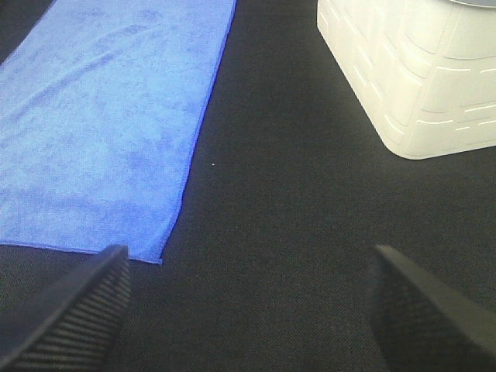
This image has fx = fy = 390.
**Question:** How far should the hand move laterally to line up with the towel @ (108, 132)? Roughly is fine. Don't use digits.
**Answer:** Left seventeen centimetres.

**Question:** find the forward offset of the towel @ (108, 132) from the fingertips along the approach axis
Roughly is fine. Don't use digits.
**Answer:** Thirty-nine centimetres.

